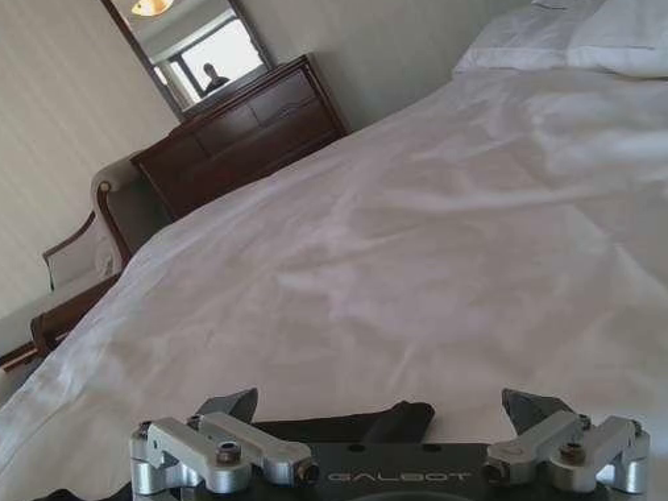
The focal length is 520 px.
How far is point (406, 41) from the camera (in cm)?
312.9
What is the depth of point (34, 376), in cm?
93.5
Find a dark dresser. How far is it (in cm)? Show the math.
Location: (278, 119)
Endpoints: (151, 183), (326, 94)
Size in the image = √((326 - 151)² + (183 - 94)²) = 196 px
Actual size ≈ 114.2 cm
Distance = focal length · actual size / size in the image = 520 · 114.2 / 196 = 303.0 cm
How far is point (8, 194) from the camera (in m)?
3.530
